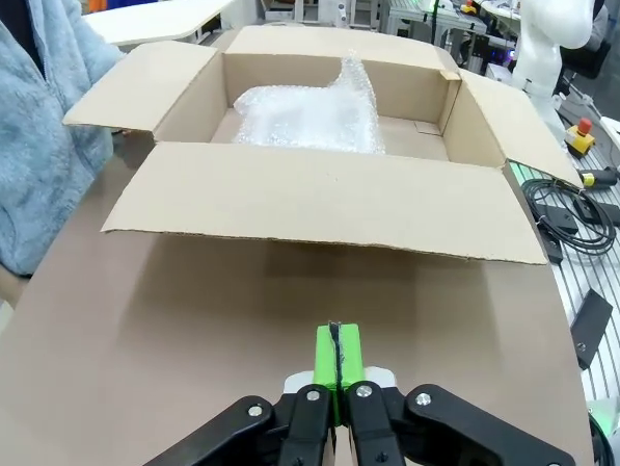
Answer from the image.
Find the distance between the spot at pixel column 406, row 15 and the camera.
A. 93.5 cm
B. 200.8 cm
=> B
Find the distance between the spot at pixel column 442, row 402 and the camera.
A. 9.4 cm
B. 20.6 cm
=> A
Find the distance between the spot at pixel column 76, row 74 and the camera.
A. 23.4 cm
B. 44.3 cm
=> B
Find the distance between the spot at pixel column 3, row 347 and the camera.
A. 28.2 cm
B. 14.4 cm
C. 55.1 cm
D. 107.5 cm
=> A
Find the distance between the spot at pixel column 194, row 382 and the camera.
A. 51.0 cm
B. 28.7 cm
=> B
Find the distance between the spot at pixel column 366, row 124 and the camera.
A. 14.8 cm
B. 43.4 cm
C. 25.4 cm
=> B
How far away does the spot at pixel column 303, row 4 sit from the point where this was shot?
A. 216.0 cm
B. 361.6 cm
=> B
If you measured straight from the spot at pixel column 303, row 4 to the spot at pixel column 406, row 15 with a ruler, what would you get?
A. 209.0 cm
B. 129.7 cm
=> A
